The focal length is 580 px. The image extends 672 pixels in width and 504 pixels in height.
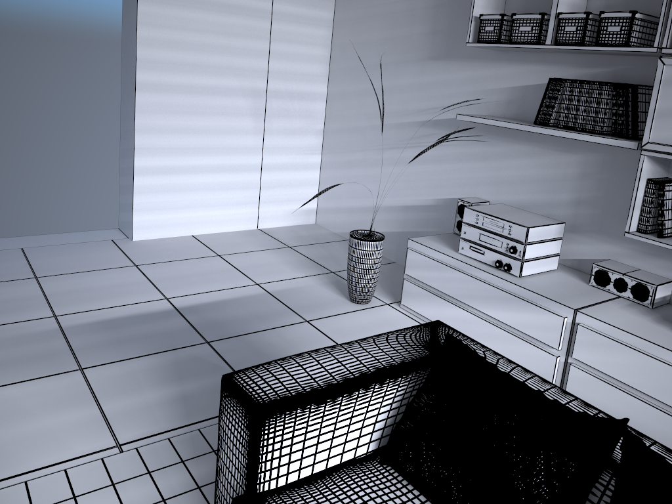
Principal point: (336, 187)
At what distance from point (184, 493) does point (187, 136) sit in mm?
2977

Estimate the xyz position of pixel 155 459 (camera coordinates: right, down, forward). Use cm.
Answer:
(-65, 97, 207)

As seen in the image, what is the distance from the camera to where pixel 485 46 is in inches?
131

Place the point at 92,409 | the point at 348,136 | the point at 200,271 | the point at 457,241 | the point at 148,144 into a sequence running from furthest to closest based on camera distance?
the point at 348,136
the point at 148,144
the point at 200,271
the point at 457,241
the point at 92,409

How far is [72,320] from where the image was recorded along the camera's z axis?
3.04 metres

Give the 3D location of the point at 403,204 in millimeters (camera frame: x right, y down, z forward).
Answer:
(513, 126, 4366)

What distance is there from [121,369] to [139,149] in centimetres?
203

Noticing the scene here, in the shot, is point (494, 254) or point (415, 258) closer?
point (494, 254)

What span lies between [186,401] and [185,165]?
7.85 feet

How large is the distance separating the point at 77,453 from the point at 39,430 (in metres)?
0.22

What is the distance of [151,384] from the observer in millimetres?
2531

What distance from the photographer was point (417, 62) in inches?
164

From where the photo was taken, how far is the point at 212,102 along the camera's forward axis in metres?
4.52

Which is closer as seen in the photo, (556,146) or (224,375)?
(224,375)

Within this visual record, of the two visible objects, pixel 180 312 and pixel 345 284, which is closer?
pixel 180 312

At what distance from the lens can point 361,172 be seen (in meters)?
4.76

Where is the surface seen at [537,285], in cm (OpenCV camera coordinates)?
(102, 49, 292)

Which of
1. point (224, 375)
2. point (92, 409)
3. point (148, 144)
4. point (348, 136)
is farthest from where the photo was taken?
point (348, 136)

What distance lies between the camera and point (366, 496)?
1569mm

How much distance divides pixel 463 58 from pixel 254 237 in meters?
2.18

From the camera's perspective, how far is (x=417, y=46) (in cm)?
418

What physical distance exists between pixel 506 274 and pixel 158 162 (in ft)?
8.81

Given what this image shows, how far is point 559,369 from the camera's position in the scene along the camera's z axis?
2718 mm
